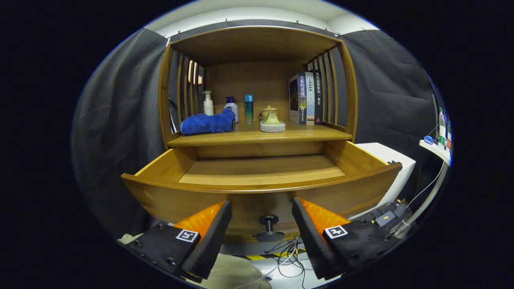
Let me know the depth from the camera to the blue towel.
0.356 metres

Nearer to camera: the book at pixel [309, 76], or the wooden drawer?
the wooden drawer

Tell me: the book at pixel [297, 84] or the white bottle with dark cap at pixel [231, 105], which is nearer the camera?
the book

